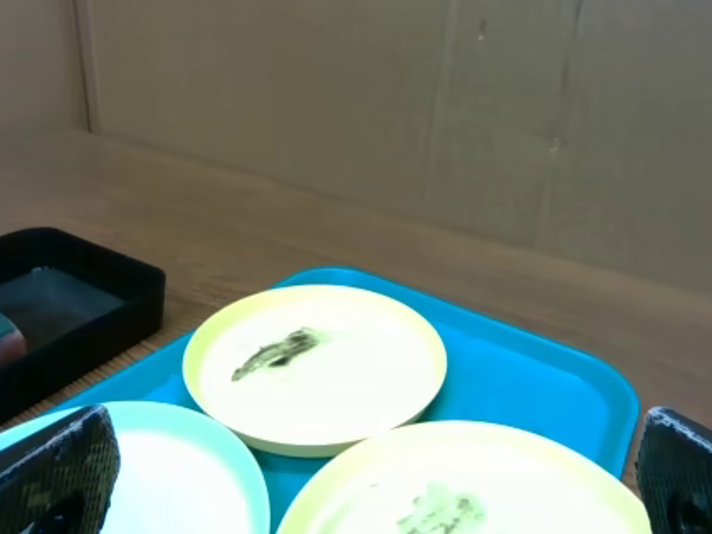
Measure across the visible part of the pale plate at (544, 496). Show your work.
True span ≈ 16.7 cm
Edge pixels: (311, 481), (618, 481)
Apparent span = 618 − 311 = 307 px
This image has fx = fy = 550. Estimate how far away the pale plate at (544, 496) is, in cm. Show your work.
Depth = focal length × true span ÷ apparent span = 550 × 16.7 ÷ 307 = 29.9 cm
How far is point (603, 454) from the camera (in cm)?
33.7
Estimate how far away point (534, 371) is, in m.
0.41
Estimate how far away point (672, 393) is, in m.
0.41
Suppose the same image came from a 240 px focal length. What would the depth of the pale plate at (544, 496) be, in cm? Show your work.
Depth = focal length × true span ÷ apparent span = 240 × 16.7 ÷ 307 = 13.1 cm
